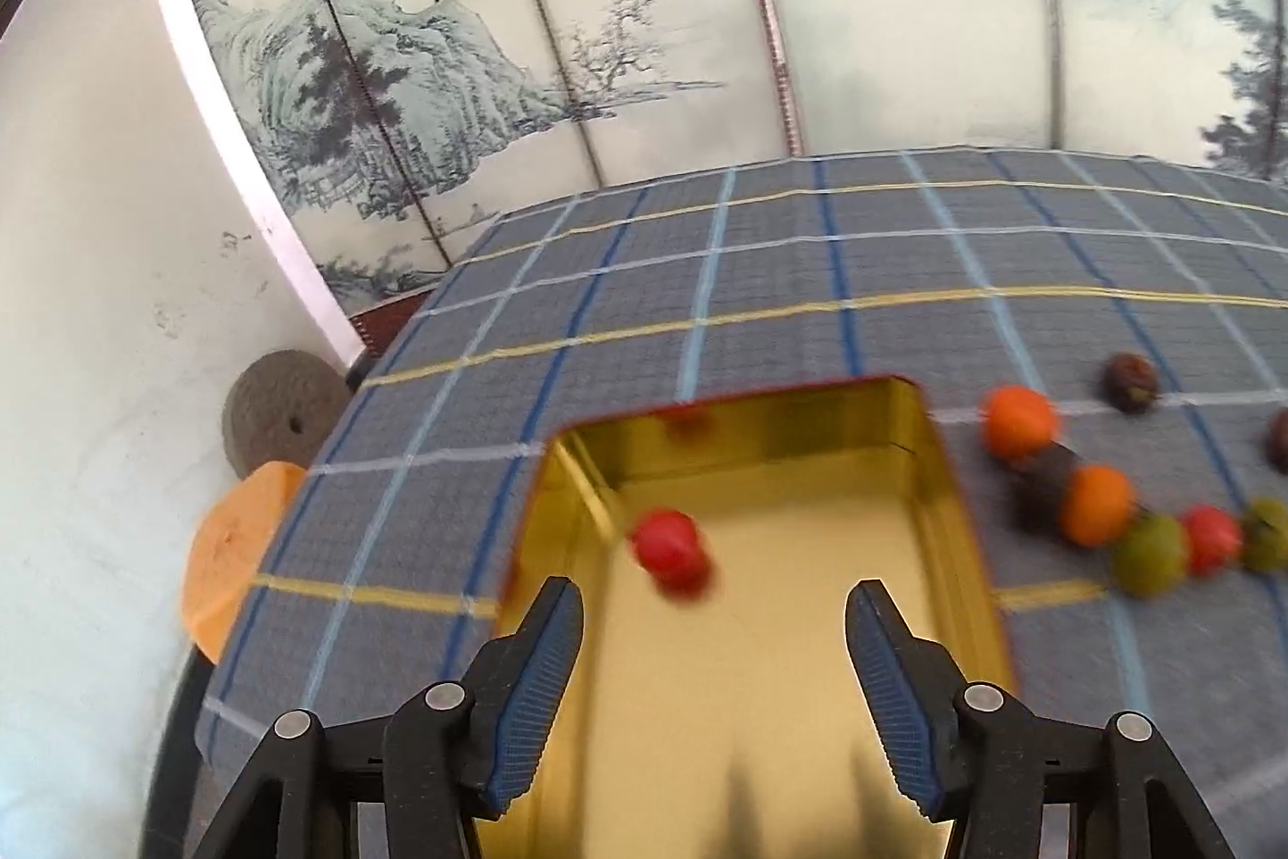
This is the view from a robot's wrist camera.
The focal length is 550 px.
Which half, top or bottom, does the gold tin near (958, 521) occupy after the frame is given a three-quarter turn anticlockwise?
bottom

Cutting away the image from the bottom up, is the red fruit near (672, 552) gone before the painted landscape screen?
yes

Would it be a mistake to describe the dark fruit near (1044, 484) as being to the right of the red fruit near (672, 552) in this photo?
no

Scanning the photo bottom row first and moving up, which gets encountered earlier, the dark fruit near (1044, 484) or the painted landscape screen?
the dark fruit

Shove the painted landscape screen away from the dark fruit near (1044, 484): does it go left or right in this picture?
left

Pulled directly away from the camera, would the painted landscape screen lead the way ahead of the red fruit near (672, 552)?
yes

